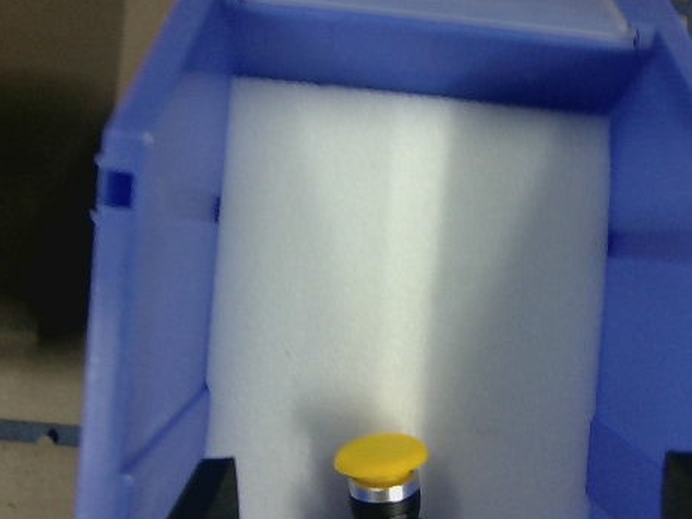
The lateral and vertical move bringing the gripper in line with the yellow-capped button located at (380, 492) is 0.7 in to the left and 2.4 in down.
Along the tool axis, the yellow-capped button located at (380, 492) sits beyond the tool tip by 4.2 in.
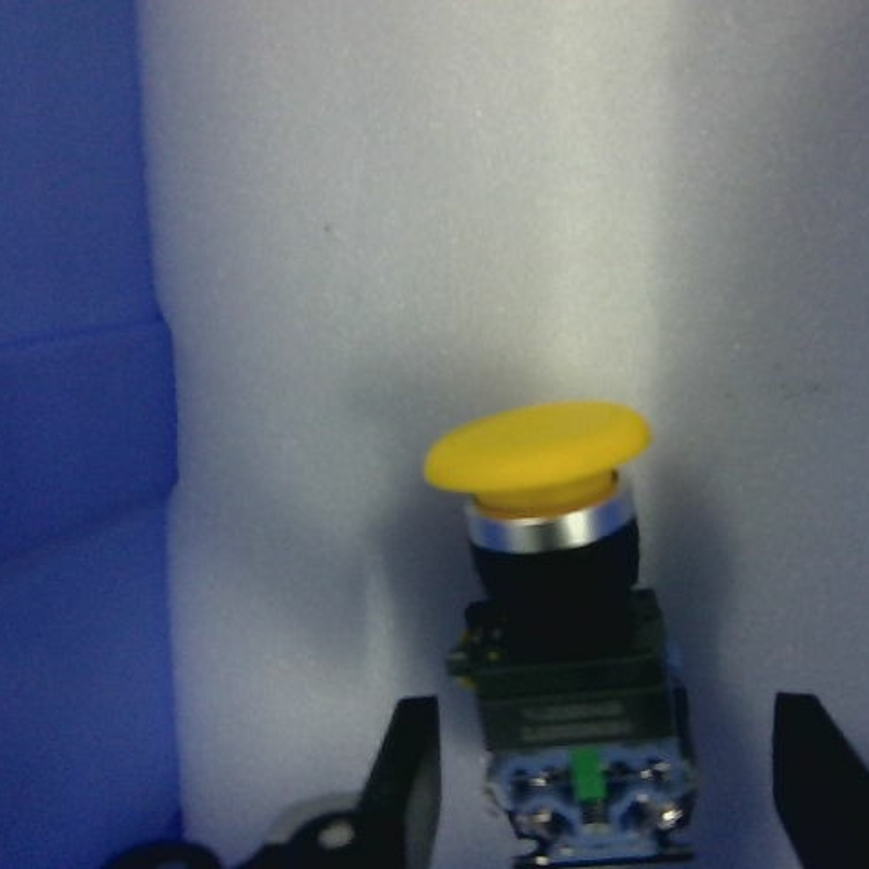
The lateral and vertical move bringing the gripper in line with the yellow button located at (540, 545) is 0.5 in to the left and 1.7 in up.
